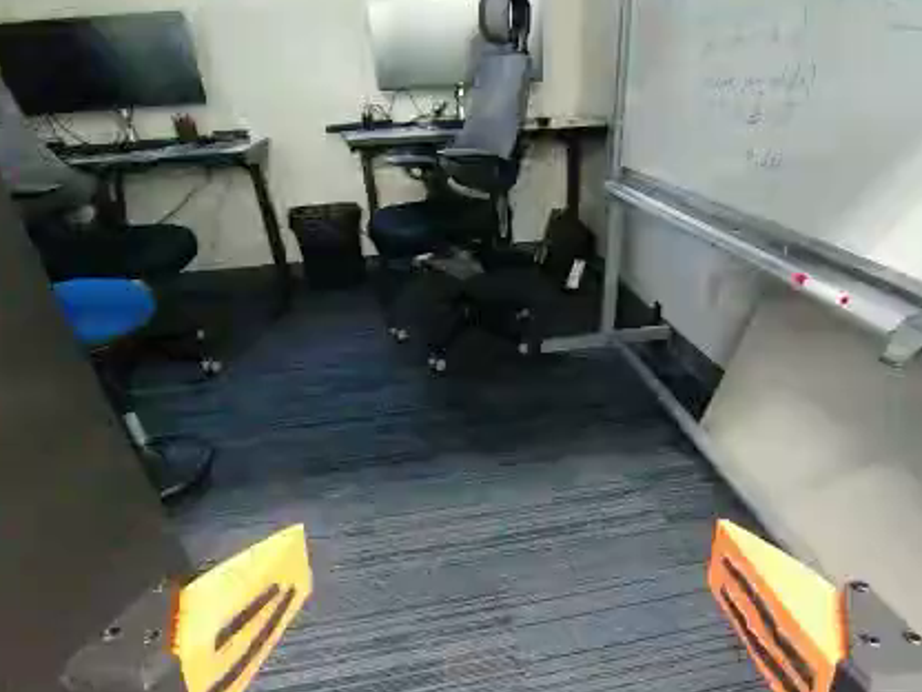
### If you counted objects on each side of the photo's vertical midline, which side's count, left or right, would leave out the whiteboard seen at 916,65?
left

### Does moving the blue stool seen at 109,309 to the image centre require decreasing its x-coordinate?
no

